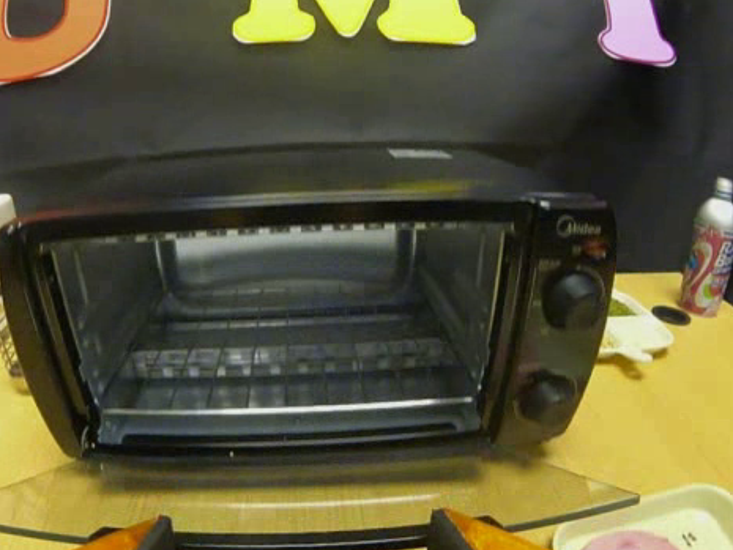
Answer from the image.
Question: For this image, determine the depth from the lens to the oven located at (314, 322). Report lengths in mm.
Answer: Around 420 millimeters.

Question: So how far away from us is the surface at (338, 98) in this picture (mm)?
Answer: Approximately 621 millimeters.

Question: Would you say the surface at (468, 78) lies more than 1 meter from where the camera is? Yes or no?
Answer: No

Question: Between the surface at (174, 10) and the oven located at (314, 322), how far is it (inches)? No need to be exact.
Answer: My estimate is 20 inches.

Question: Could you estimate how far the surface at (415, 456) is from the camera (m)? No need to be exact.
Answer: Maybe 0.29 meters.

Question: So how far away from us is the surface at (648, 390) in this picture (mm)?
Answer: Somewhere near 370 millimeters.

